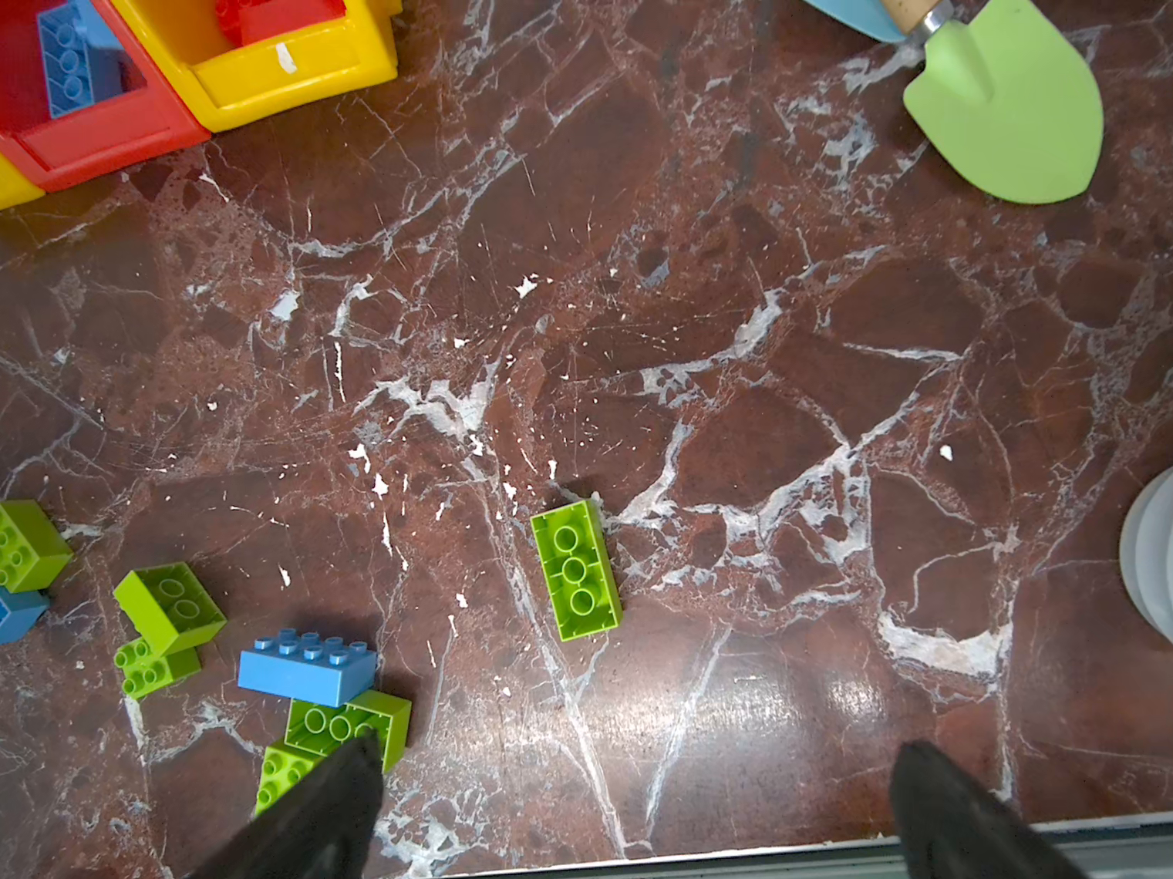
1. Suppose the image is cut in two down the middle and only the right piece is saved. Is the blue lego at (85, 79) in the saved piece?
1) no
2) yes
1
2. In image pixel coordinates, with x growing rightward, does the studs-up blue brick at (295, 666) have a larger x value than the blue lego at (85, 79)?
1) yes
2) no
1
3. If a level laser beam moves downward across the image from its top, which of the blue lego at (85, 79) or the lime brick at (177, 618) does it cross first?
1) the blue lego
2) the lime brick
1
